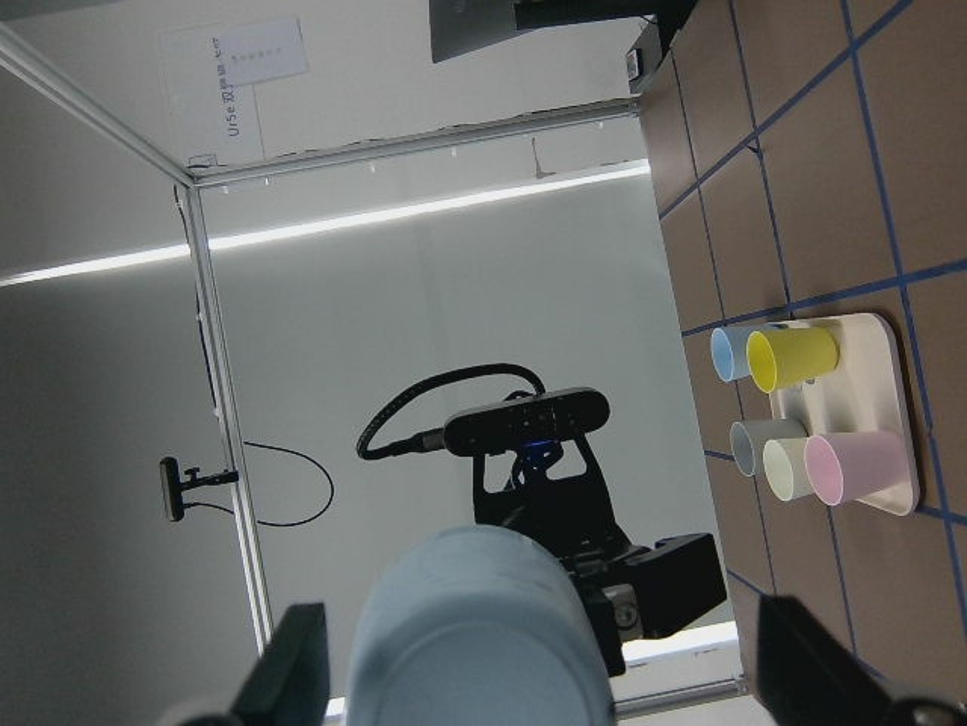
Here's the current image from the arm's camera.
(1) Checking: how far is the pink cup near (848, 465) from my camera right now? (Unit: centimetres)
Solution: 71.8 centimetres
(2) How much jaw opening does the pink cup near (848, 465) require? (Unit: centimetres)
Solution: 6.6 centimetres
